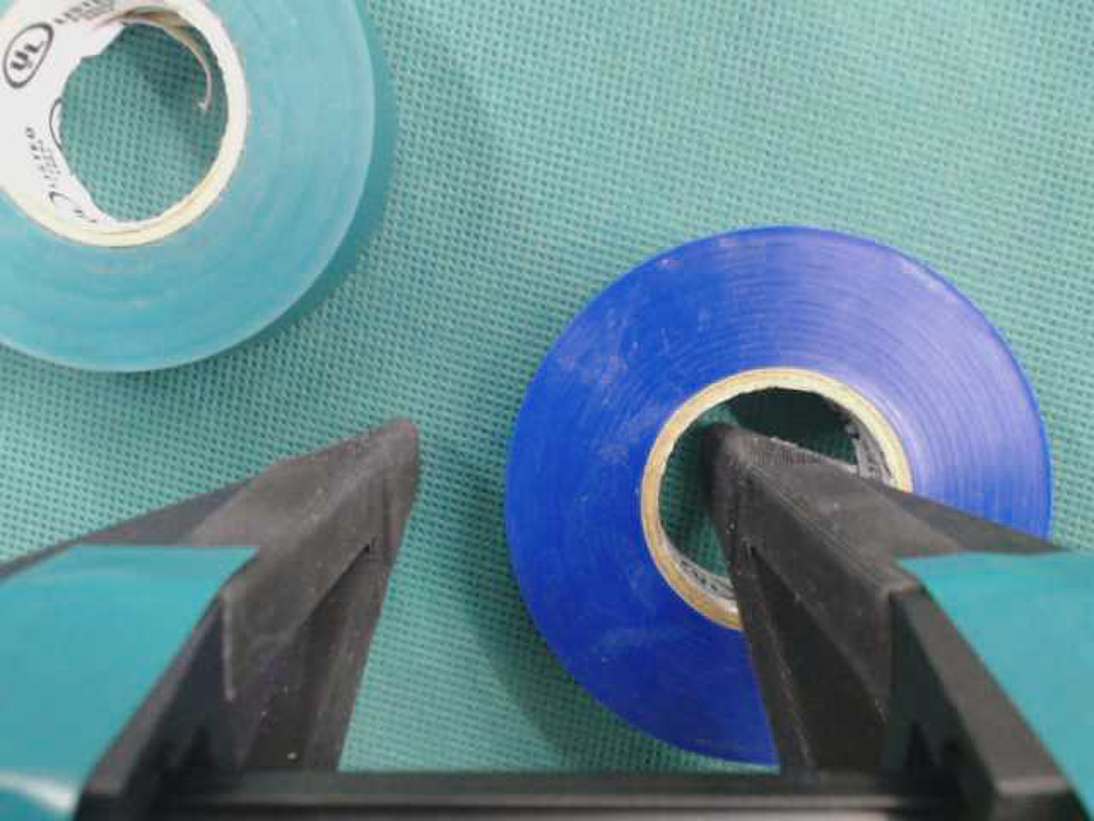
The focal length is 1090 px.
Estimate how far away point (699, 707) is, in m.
0.151
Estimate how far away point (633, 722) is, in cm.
15.2
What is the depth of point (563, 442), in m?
0.148
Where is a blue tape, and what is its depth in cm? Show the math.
Pixel: (176, 300)
Endpoints: (41, 357), (377, 48)
Size in pixels = √((377 - 41)² + (357 - 48)²) = 456 px
True size ≈ 6.3 cm
Depth = focal length · true size / size in pixels = 1090 · 6.3 / 456 = 15.1 cm
